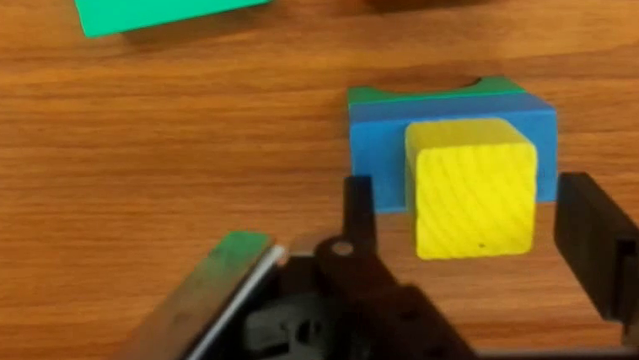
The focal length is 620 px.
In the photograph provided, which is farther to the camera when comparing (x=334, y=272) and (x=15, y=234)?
(x=15, y=234)

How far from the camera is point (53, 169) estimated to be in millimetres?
250

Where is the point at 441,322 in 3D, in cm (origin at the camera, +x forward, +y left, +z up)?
(9.5, -1.9, -2.2)

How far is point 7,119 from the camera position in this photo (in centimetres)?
24.4

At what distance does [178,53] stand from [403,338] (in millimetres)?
170

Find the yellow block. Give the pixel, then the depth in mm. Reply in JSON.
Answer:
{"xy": [475, 200], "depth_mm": 153}

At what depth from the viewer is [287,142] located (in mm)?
241

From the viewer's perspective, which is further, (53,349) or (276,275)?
(53,349)

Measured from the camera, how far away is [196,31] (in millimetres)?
229

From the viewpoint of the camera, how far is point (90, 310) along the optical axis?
0.270 m

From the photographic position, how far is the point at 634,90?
0.226 m

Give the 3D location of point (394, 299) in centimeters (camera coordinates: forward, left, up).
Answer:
(10.0, -1.2, -1.9)

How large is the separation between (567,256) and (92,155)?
0.178m

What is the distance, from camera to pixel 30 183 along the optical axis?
25.2cm

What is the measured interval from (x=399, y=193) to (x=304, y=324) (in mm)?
70

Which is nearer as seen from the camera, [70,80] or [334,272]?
[334,272]

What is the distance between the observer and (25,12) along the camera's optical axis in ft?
0.754

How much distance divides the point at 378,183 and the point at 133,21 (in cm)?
9.5
